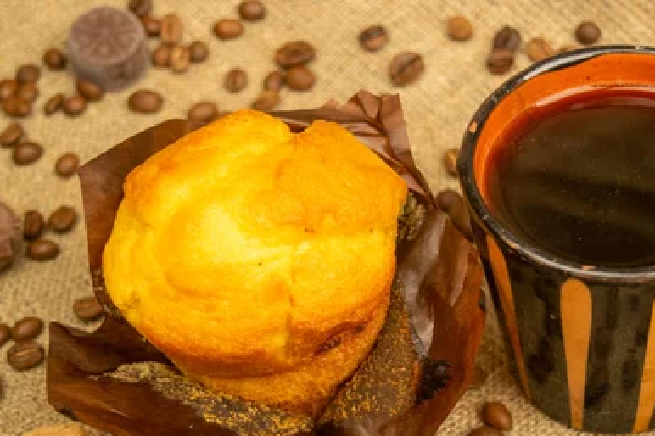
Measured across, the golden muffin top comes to eight centimetres.
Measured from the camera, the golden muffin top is forty-three centimetres away.
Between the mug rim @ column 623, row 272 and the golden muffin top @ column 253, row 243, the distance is nine centimetres.
